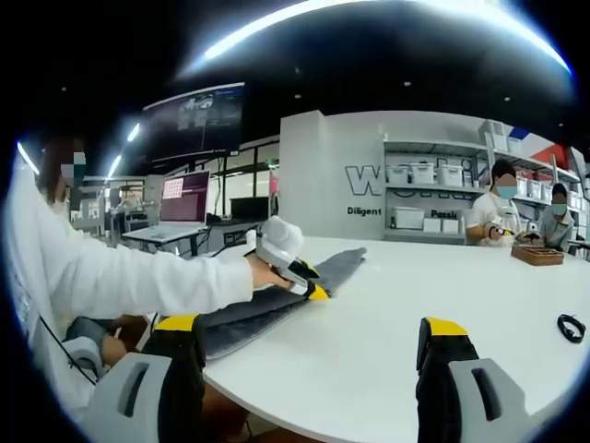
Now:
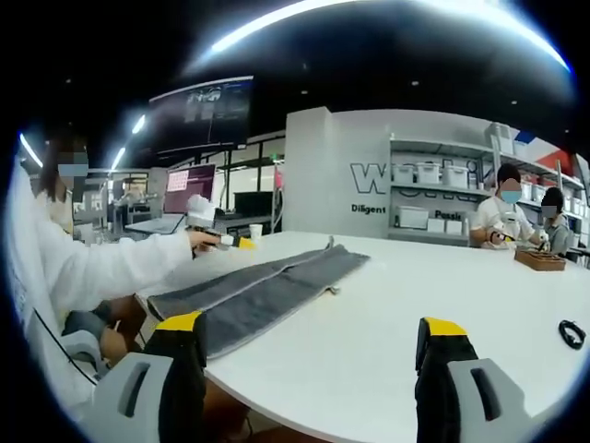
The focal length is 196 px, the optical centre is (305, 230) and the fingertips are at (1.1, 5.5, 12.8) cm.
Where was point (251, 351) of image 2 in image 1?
[250, 353]
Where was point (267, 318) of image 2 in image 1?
[265, 321]
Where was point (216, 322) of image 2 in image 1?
[215, 325]
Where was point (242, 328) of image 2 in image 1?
[241, 330]
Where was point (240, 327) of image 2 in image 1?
[239, 329]
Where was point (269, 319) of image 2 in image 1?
[267, 322]
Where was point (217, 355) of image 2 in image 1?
[216, 357]
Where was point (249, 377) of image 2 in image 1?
[247, 378]
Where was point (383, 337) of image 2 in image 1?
[381, 337]
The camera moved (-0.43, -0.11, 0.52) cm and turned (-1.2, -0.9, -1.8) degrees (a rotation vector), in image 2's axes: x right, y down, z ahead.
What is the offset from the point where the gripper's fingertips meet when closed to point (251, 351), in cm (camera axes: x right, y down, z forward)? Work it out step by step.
Match in image 1: (250, 353)
Lens distortion: too large to triangulate
Depth ≈ 23.6 cm
Right of the camera ≈ -7.9 cm
Down from the camera ≈ 17.5 cm
From the fingertips = (right, down, depth) − fingertips = (-7.9, 17.5, 23.6) − (1.1, 5.5, 12.8) = (-9.0, 12.0, 10.8) cm
Is that point where the fingertips would close? no
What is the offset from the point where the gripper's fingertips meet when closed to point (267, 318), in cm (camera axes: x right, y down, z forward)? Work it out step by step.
Match in image 1: (265, 321)
Lens distortion: small
Without the rotation = (265, 321) rotated by (1.2, 0.9, 1.8) degrees = (266, 315)
Parallax in y = 315 − 318 = -3 px, too small to triangulate
Depth ≈ 31.8 cm
Right of the camera ≈ -6.7 cm
Down from the camera ≈ 15.7 cm
From the fingertips = (right, down, depth) − fingertips = (-6.7, 15.7, 31.8) − (1.1, 5.5, 12.8) = (-7.8, 10.2, 19.0) cm
Is that point where the fingertips would close? no
